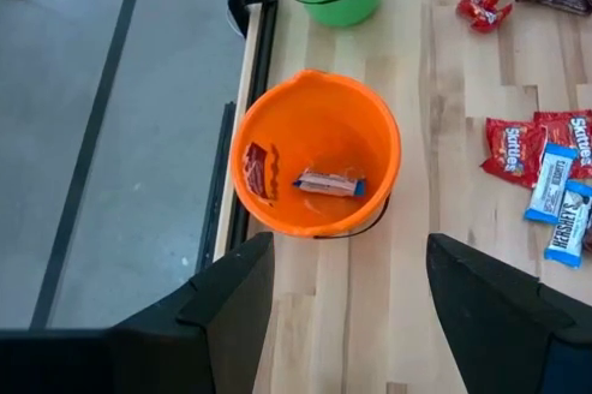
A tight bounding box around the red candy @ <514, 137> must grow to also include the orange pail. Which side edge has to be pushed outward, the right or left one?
left
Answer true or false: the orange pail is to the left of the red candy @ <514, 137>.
true
